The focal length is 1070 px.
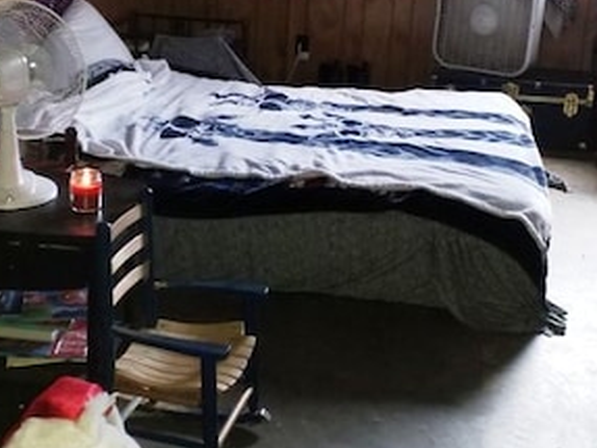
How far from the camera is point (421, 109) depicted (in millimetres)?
4096

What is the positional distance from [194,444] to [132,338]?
0.27 m

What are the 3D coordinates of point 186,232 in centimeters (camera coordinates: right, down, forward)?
(-34, 3, 327)

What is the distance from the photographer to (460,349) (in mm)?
3125

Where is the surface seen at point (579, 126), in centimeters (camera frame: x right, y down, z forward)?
(129, -45, 500)

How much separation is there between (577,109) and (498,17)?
21.7 inches

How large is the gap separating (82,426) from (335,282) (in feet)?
7.02

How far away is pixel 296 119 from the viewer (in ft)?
12.7

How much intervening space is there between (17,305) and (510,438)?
127cm

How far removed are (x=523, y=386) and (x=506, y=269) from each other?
14.7 inches

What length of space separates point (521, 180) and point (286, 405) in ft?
3.62

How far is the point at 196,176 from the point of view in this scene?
3.26 m

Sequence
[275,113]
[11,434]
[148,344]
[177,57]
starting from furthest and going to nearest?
[177,57] → [275,113] → [148,344] → [11,434]

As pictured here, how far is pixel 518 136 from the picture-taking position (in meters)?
3.80

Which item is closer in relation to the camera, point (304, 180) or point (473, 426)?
point (473, 426)

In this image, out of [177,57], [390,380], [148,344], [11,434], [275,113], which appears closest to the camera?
[11,434]

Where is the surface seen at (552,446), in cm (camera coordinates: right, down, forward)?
(61, 54, 266)

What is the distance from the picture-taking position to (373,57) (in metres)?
5.48

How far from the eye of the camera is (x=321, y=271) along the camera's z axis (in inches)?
130

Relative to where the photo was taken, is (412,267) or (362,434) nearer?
(362,434)

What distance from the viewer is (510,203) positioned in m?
3.19

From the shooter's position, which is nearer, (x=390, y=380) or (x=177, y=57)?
(x=390, y=380)

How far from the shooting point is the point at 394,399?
284 cm
